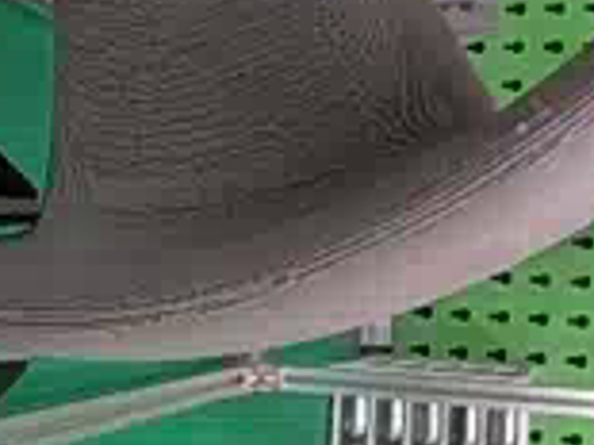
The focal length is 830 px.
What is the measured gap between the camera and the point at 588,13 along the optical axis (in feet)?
3.405

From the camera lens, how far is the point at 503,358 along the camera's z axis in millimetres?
1040

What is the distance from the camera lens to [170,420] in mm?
585

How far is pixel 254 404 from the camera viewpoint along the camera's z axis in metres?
0.740

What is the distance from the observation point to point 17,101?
1.379ft

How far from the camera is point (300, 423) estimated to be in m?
0.860

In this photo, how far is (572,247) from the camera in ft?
3.356
